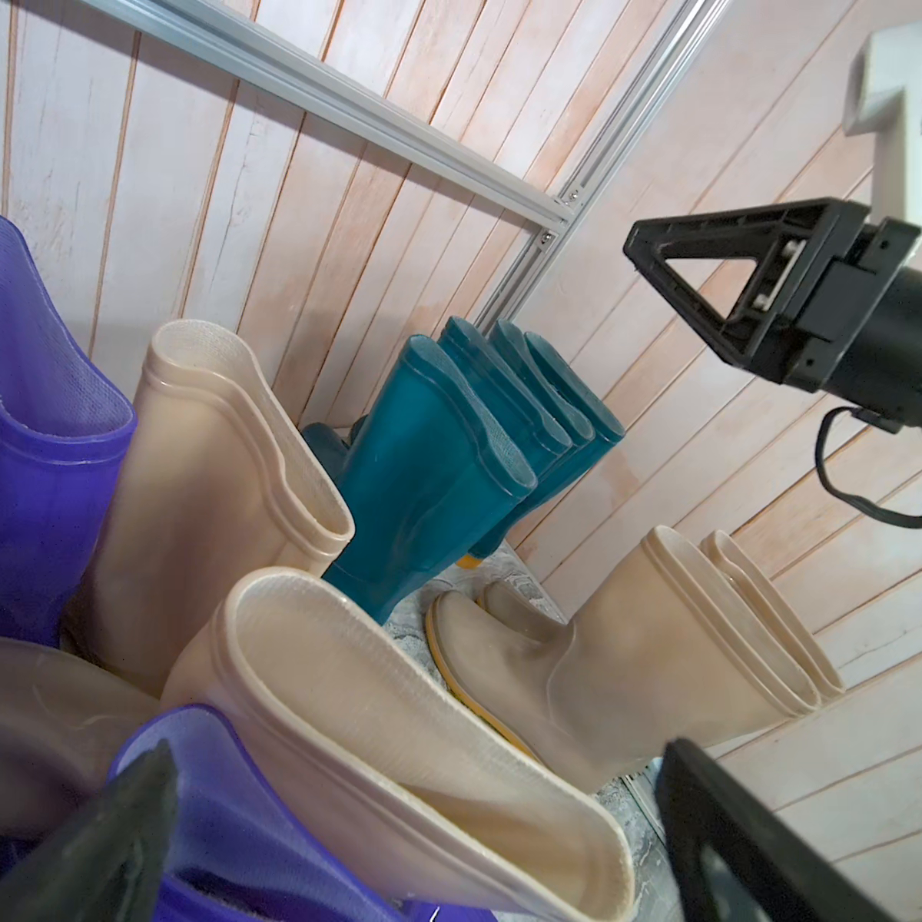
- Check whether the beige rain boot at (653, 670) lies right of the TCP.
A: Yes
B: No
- A
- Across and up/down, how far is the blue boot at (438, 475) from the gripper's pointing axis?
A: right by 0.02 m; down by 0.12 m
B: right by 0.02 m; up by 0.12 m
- A
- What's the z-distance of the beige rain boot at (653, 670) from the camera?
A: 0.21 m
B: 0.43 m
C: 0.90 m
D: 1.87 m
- B
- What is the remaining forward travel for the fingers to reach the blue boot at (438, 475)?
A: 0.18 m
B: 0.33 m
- B
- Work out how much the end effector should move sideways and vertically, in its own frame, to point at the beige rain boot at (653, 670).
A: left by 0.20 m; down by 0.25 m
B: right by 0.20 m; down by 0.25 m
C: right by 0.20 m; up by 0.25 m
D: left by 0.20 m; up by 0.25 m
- B
